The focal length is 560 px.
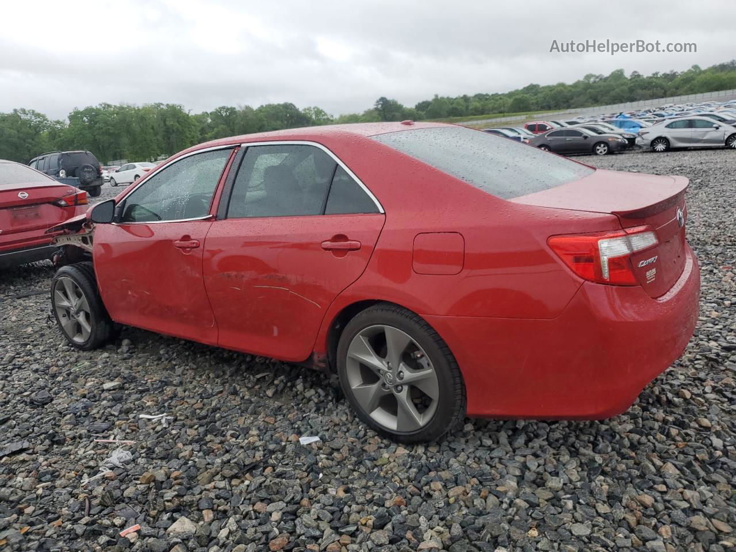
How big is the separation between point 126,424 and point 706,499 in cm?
295

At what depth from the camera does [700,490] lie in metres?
2.32

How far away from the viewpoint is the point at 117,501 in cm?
259

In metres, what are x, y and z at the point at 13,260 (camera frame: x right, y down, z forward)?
(-4.07, -0.17, 6.46)

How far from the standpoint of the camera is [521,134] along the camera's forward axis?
106ft

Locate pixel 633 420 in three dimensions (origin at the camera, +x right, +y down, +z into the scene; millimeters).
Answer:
(1348, 730, 2852)

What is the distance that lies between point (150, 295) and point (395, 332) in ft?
6.57

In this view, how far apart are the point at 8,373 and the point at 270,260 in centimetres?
256

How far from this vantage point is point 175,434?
3137mm

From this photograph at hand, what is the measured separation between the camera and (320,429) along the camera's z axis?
10.0 feet

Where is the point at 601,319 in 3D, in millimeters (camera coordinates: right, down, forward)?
(898, 169, 2166)

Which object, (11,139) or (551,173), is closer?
(551,173)

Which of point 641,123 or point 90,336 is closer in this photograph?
point 90,336

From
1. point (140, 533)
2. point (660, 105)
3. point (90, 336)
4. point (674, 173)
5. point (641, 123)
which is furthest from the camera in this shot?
point (660, 105)

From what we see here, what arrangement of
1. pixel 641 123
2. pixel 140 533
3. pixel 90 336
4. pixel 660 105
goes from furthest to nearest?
pixel 660 105 → pixel 641 123 → pixel 90 336 → pixel 140 533

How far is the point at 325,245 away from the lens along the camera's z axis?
280cm

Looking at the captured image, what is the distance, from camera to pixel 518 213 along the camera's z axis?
2316 mm

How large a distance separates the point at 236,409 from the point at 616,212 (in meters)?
2.36

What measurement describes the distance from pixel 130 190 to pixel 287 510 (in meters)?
2.65

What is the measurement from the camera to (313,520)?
2.37m

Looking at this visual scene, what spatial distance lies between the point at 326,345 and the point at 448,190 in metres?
1.05

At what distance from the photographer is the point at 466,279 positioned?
2371mm

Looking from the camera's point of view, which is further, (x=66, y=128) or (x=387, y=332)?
(x=66, y=128)
